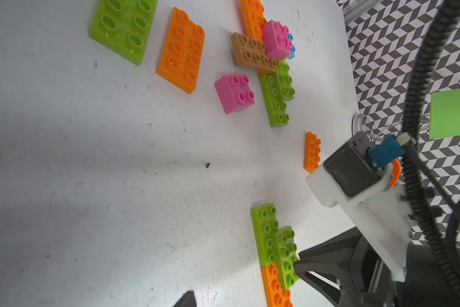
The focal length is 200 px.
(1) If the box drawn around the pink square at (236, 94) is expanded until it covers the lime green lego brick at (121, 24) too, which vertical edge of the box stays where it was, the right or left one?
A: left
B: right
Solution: B
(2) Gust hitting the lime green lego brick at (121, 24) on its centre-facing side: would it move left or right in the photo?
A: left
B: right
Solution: A
